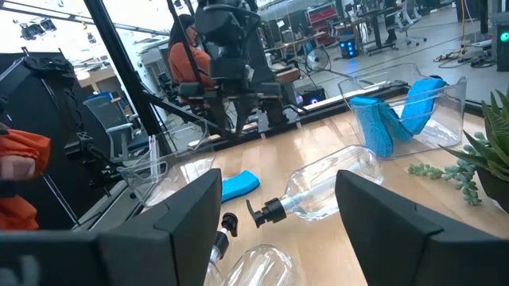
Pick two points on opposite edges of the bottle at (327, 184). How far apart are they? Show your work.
Actual size ≈ 19.9 cm
Endpoints: (255, 221), (378, 160)
Size in pixels = sqrt((378 - 255)^2 + (221 - 160)^2) = 137 px
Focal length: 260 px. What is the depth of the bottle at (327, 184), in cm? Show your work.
Distance = focal length * actual size / size in pixels = 260 * 19.9 / 137 = 37.8 cm
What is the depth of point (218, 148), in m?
0.826
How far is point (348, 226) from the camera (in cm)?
9.4
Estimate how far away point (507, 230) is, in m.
0.258
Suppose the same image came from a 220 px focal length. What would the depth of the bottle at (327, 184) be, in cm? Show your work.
Distance = focal length * actual size / size in pixels = 220 * 19.9 / 137 = 32.0 cm
